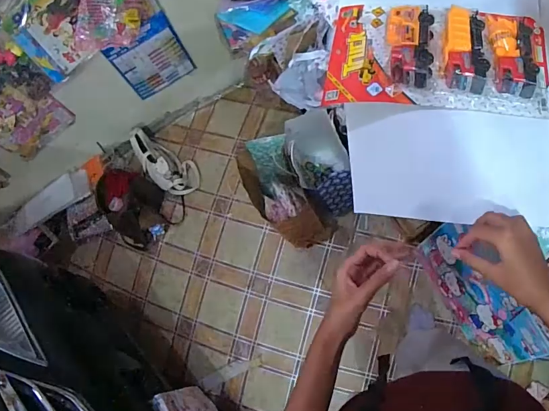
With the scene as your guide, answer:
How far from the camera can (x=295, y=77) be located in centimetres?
110.9

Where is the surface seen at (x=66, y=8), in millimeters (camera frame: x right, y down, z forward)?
(-694, -573, 1064)

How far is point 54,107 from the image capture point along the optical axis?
145.5 cm

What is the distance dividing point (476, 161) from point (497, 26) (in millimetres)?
204

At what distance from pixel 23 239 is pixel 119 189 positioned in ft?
2.260

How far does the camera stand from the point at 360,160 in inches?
24.58

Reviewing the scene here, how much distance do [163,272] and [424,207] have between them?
1.348 metres

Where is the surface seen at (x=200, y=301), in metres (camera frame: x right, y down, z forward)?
(-0.301, 0.369, 1.579)

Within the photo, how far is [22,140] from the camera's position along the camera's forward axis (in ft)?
4.722

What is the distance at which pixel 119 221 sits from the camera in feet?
5.239

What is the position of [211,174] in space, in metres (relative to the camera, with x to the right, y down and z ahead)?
(-0.264, -0.124, 1.709)

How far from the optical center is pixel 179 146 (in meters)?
1.786

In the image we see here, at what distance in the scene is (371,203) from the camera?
2.005 feet

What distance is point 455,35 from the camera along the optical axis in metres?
0.474

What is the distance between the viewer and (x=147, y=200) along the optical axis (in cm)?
163.4
